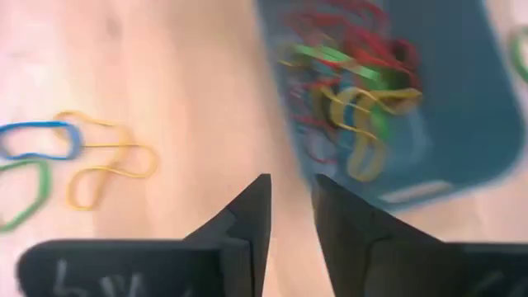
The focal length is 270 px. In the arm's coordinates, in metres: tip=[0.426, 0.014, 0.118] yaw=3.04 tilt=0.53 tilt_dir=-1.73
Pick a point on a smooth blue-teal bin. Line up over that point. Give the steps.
Smooth blue-teal bin: at (455, 143)
Where the gripper would land: (271, 195)
Error right in the picture ~ 0.144 m
Error up in the picture ~ 0.041 m
Picture right, in the arm's axes = (cos(yaw), sin(yaw)) = (cos(3.04), sin(3.04)) = (-0.995, 0.101)
Picture up, in the arm's axes = (-sin(yaw), cos(yaw)) = (-0.101, -0.995)
Move = error right * picture right + error up * picture up = 0.144 * (-0.995, 0.101) + 0.041 * (-0.101, -0.995) = (-0.147, -0.026) m
Goal = tip + move = (0.426, 0.014) + (-0.147, -0.026) = (0.279, -0.012) m
Distance to move = sqrt((-0.147)**2 + (-0.026)**2) = 0.149 m
Lined up to begin with (within 0.02 m)? 0.149 >= 0.02, so no
